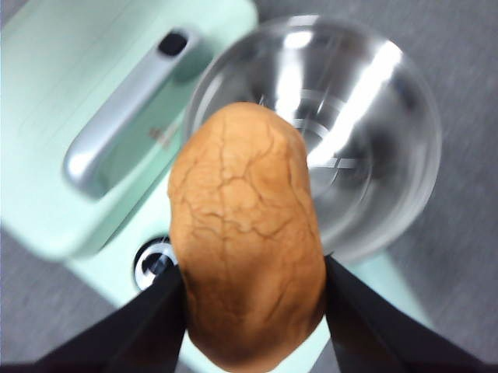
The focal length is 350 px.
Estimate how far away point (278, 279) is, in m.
0.098
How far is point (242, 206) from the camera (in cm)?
10.3
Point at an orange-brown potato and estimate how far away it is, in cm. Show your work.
Position in the image: (244, 235)
Edges: (174, 249), (316, 226)
Size in the image = √((316 − 174)² + (249 − 226)²) = 144 px
Actual size ≈ 4.4 cm
Distance from the camera = focal length × actual size / size in the image = 350 × 4.4 / 144 = 10.7 cm
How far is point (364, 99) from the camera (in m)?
0.238
